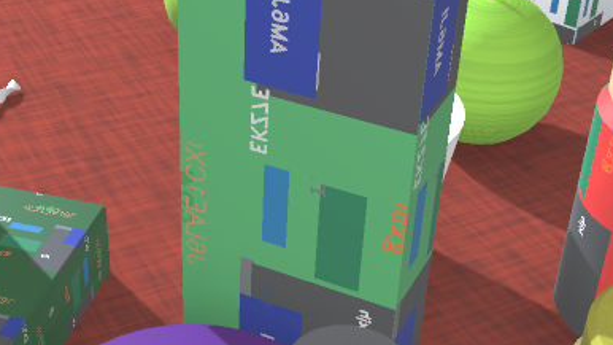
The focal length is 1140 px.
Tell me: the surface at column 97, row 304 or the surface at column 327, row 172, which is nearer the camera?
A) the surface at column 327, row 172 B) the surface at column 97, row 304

A

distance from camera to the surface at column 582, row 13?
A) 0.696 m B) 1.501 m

A

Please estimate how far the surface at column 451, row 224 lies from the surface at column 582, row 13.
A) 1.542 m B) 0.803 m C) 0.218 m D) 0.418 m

C

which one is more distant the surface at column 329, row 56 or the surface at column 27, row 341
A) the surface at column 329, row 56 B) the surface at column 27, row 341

B

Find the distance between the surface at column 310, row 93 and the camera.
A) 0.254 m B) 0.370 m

B

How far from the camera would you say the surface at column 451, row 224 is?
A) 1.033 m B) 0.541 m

B

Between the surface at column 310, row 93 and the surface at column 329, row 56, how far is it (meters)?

0.016 m

